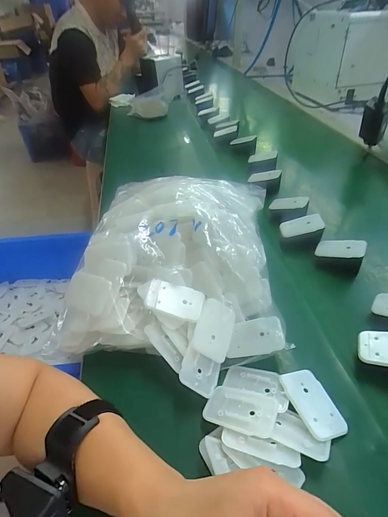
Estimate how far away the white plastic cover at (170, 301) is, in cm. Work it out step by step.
Edge pixels: (147, 292), (201, 308)
Actual size ≈ 6.8 cm
Size in pixels = sqrt((201 - 147)^2 + (308 - 292)^2) = 56 px
Focal length ≈ 310 px
Distance = focal length * actual size / size in pixels = 310 * 6.8 / 56 = 37.6 cm
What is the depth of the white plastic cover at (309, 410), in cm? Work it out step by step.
Edge pixels: (291, 372), (334, 438)
Actual size ≈ 7.9 cm
Size in pixels = sqrt((334 - 291)^2 + (438 - 372)^2) = 79 px
Distance = focal length * actual size / size in pixels = 310 * 7.9 / 79 = 31.0 cm
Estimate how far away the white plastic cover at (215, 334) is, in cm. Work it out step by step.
Edge pixels: (224, 304), (205, 356)
Actual size ≈ 6.4 cm
Size in pixels = sqrt((224 - 205)^2 + (356 - 304)^2) = 55 px
Distance = focal length * actual size / size in pixels = 310 * 6.4 / 55 = 36.1 cm
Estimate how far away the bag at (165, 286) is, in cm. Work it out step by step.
Edge pixels: (44, 347), (284, 345)
Actual size ≈ 33.2 cm
Size in pixels = sqrt((284 - 44)^2 + (347 - 345)^2) = 240 px
Distance = focal length * actual size / size in pixels = 310 * 33.2 / 240 = 42.9 cm
